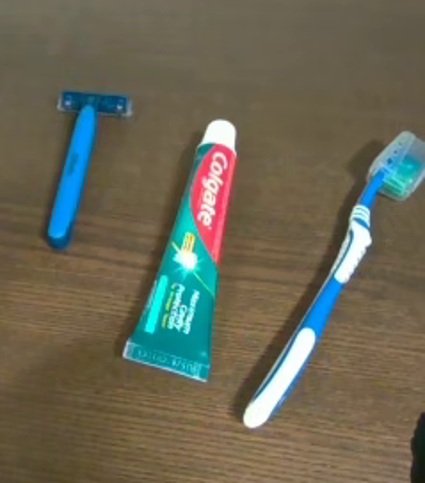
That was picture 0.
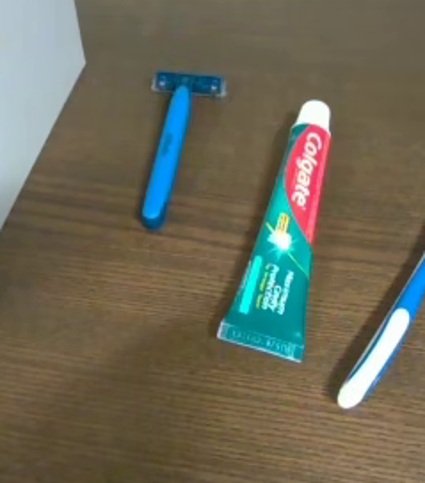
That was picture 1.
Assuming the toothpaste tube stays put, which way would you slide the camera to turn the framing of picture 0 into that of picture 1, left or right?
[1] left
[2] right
[1]
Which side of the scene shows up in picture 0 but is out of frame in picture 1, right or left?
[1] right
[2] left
[1]
